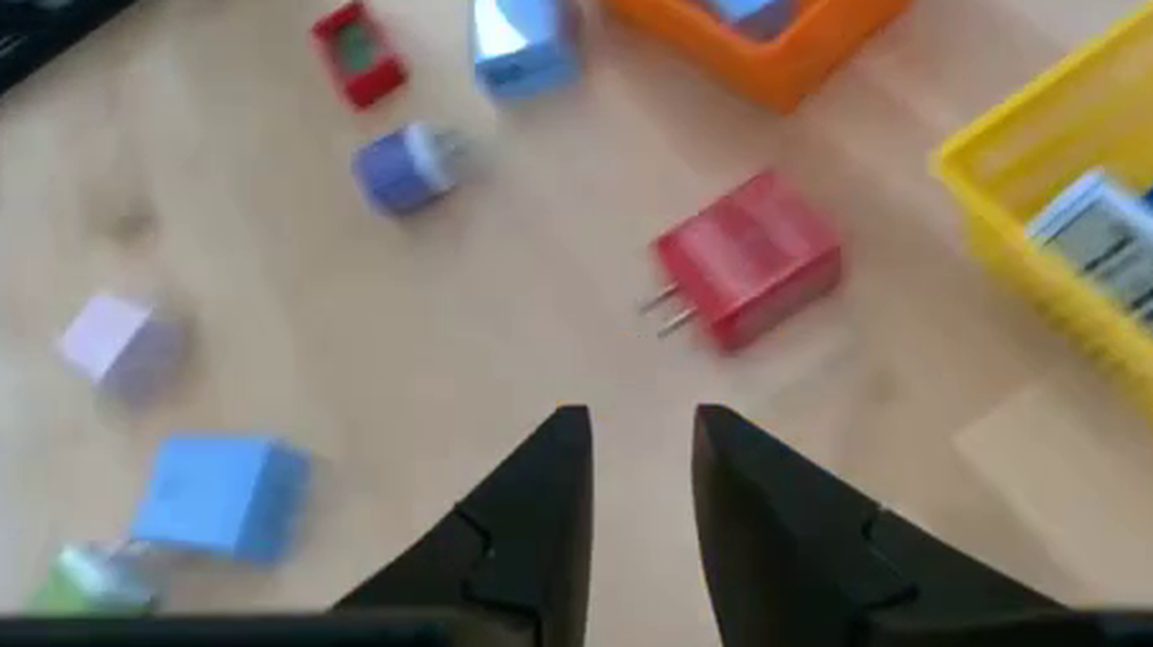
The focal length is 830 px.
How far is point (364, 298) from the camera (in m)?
0.379
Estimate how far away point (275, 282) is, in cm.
40.0
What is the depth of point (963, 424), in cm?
27.2
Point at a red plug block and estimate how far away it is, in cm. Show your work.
Position in the image: (747, 257)
Edges: (683, 303), (818, 216)
Size in pixels = sqrt((818 - 683)^2 + (303 - 216)^2) = 161 px
Physical size ≈ 5.7 cm
Depth = focal length * physical size / size in pixels = 830 * 5.7 / 161 = 29.4 cm
